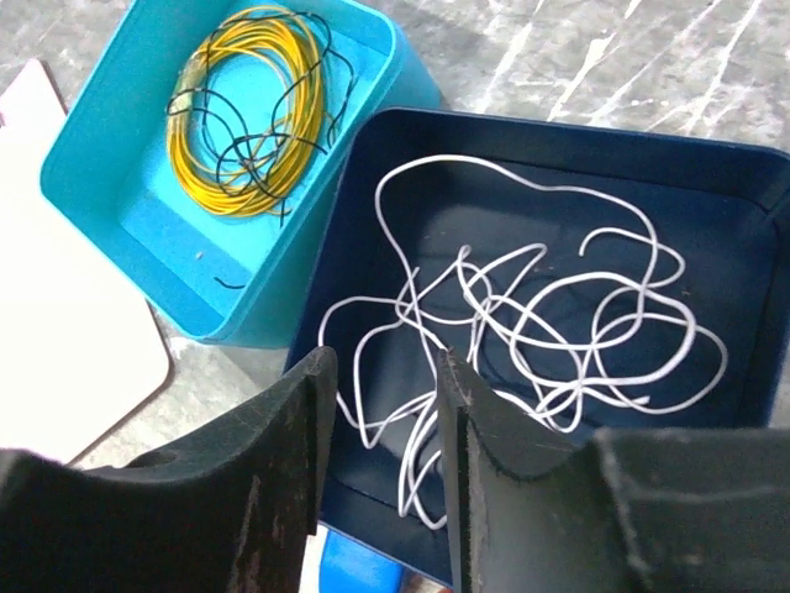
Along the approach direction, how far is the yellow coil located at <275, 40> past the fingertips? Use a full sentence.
Projected onto the approach axis, the distance from the fingertips to the yellow coil located at <275, 40> comes to 248 mm.
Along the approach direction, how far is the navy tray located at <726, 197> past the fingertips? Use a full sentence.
Projected onto the approach axis, the distance from the fingertips to the navy tray located at <726, 197> comes to 101 mm.
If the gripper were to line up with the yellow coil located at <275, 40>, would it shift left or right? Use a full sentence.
Relative to my fingers, the yellow coil located at <275, 40> is on my left.
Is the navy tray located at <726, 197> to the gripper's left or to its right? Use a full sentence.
Relative to my fingers, the navy tray located at <726, 197> is on my right.
